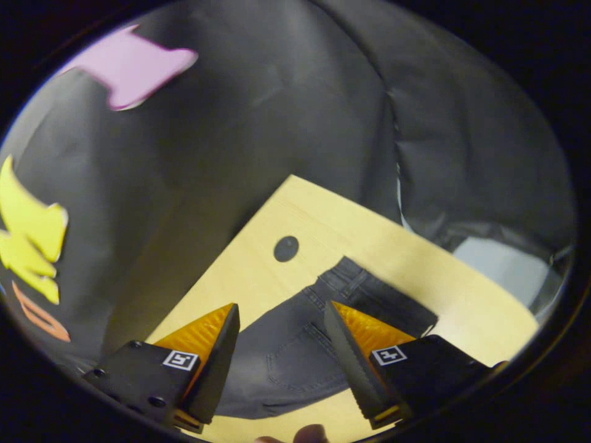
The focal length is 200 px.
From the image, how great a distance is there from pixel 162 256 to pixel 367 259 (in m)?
0.377

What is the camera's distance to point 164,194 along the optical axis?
0.926 feet

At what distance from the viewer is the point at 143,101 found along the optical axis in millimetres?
181

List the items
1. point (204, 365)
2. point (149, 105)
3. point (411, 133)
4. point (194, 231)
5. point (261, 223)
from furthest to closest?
point (411, 133) > point (261, 223) > point (194, 231) > point (149, 105) > point (204, 365)

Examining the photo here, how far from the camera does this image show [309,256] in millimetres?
308

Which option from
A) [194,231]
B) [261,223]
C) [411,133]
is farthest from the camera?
[411,133]

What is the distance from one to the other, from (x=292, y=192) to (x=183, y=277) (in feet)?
1.100

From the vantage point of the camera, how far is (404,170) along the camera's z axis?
65.0 centimetres

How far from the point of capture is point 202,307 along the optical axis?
1.205ft

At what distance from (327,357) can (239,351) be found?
16.1 centimetres

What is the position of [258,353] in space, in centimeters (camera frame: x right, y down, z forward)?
(-5.3, 23.4, 23.9)

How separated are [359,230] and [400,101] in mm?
489

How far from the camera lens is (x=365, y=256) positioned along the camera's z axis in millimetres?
258

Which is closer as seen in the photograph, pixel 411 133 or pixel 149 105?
pixel 149 105

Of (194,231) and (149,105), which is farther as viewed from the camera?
(194,231)

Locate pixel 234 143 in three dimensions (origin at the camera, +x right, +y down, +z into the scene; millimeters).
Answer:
(-111, -165, 328)

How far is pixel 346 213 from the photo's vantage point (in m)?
0.318

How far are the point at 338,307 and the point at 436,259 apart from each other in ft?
0.534

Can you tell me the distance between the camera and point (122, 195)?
227mm

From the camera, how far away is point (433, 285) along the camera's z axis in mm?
184

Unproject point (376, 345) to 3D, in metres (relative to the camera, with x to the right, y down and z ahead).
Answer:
(0.044, 0.073, 0.077)

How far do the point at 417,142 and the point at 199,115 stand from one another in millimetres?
637
